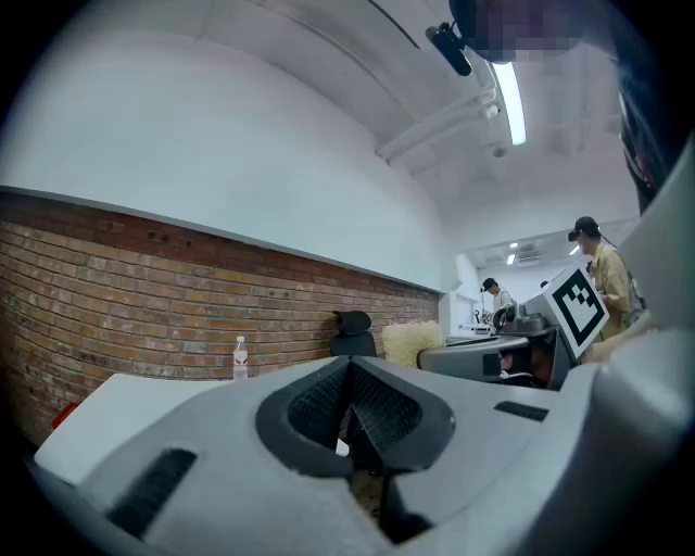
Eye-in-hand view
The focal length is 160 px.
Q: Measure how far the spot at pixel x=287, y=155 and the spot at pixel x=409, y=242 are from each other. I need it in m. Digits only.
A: 1.39
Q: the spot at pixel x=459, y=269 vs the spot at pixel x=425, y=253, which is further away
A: spot at pixel x=459, y=269
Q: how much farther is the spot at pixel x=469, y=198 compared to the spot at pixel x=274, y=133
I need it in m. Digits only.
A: 1.57
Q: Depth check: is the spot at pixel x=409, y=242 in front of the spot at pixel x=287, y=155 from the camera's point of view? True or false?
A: false
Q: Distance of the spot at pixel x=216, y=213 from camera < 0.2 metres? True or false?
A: false
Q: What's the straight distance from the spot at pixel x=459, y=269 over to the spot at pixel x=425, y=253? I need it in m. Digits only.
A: 1.07
